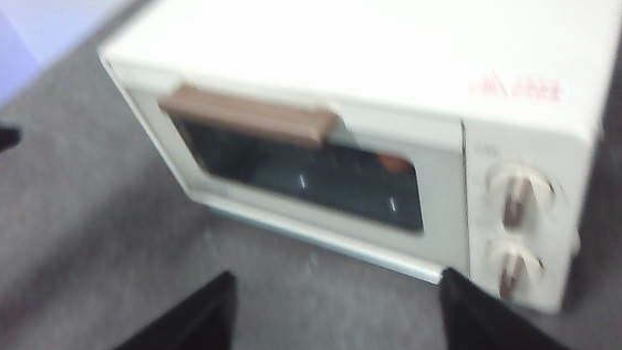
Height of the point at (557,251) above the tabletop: 102 millimeters
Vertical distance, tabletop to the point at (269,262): 0 millimeters
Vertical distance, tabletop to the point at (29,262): 0 millimeters
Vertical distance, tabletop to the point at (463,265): 49 millimeters
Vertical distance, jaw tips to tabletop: 281 millimeters
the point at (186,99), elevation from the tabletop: 190 millimeters
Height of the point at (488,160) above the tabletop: 173 millimeters
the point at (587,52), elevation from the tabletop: 205 millimeters
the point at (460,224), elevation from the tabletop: 101 millimeters
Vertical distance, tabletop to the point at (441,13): 206 millimeters
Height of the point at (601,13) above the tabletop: 205 millimeters
